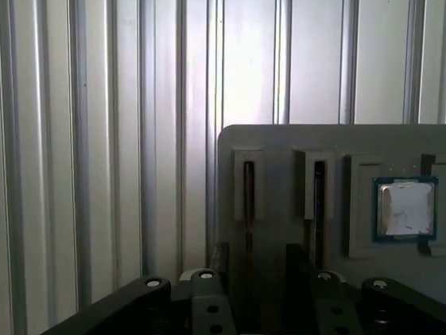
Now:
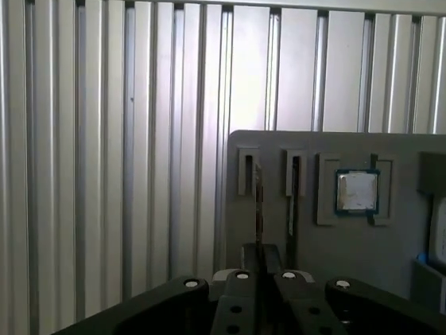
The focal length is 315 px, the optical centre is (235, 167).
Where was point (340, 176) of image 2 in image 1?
[382, 187]
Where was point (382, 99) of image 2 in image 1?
[437, 77]
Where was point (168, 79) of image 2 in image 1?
[135, 53]
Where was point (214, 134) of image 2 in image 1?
[201, 127]
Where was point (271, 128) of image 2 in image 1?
[281, 120]
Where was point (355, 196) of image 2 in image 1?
[404, 216]
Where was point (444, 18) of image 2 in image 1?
out of view
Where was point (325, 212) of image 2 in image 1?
[360, 238]
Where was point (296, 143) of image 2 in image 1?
[317, 141]
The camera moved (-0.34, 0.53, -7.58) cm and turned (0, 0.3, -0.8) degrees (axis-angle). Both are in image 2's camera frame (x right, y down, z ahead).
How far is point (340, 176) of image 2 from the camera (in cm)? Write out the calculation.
In image 1: (382, 187)
Lens distortion: small
Without the rotation = (382, 187) rotated by (0, -0.3, 0.8) degrees = (380, 189)
Disparity in x = 380 - 340 = 40 px
Pixels from centre = 380 - 235 = 145 px
Depth = (focal length · move right - pixels from centre · move ahead) / disparity = (315 · (-0.34) - 145 · (-7.58)) / 40 = (-107.1 - (-1099.1)) / 40 = 992 / 40 = 24.8 cm
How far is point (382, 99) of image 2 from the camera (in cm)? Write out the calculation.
In image 1: (437, 77)
Lens distortion: small
Without the rotation = (437, 77) rotated by (0, -0.3, 0.8) degrees = (436, 80)
Disparity in x = 436 - 382 = 54 px
Pixels from centre = 436 - 235 = 201 px
Depth = (focal length · move right - pixels from centre · move ahead) / disparity = (315 · (-0.34) - 201 · (-7.58)) / 54 = (-107.1 - (-1523.58)) / 54 = 1416.48 / 54 = 26.2 cm
